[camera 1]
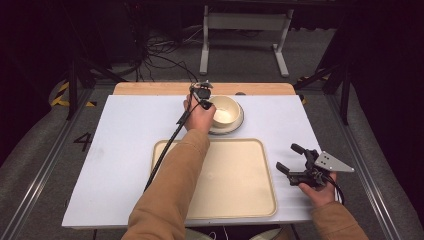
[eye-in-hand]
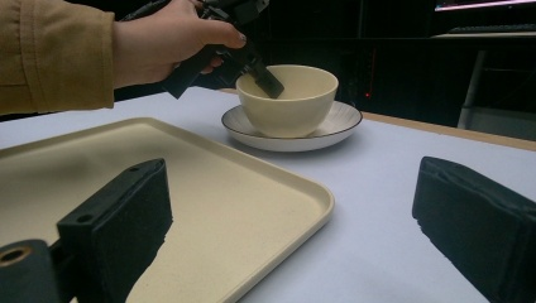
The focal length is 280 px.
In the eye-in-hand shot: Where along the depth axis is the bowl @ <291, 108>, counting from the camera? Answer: The depth is 302 millimeters.
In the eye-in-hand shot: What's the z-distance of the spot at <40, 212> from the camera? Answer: Close to 230 millimeters.
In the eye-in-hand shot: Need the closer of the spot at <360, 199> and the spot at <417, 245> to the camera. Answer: The spot at <417, 245> is in front.
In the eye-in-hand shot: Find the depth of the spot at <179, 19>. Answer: I'd say 256 millimeters.
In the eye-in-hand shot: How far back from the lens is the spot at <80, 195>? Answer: About 251 millimeters from the camera.
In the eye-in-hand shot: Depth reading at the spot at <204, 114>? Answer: 486 millimeters, roughly.
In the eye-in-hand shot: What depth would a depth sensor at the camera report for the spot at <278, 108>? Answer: Close to 303 millimeters.
